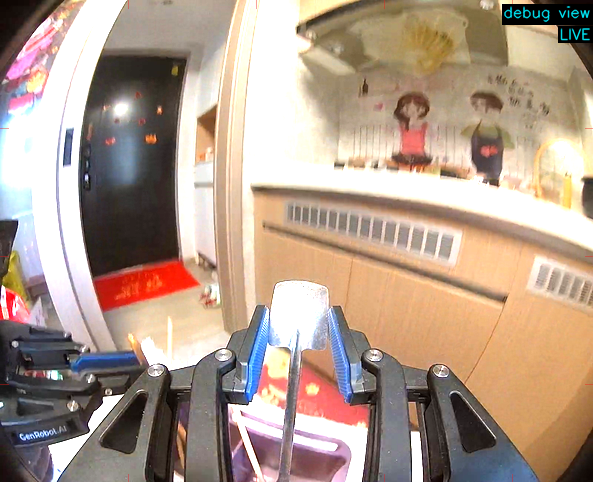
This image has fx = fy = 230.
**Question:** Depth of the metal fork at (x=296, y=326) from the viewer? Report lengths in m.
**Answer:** 0.115 m.

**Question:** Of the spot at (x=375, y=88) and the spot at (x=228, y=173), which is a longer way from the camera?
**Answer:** The spot at (x=375, y=88).

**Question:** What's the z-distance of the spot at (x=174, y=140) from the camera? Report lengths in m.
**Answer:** 1.802 m.

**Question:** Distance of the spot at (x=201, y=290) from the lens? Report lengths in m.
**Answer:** 1.631 m.

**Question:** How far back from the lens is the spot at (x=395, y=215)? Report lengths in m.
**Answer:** 0.524 m.

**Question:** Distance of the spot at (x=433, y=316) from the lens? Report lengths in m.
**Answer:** 0.483 m.

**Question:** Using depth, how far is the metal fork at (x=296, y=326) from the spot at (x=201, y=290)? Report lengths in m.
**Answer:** 1.706 m.

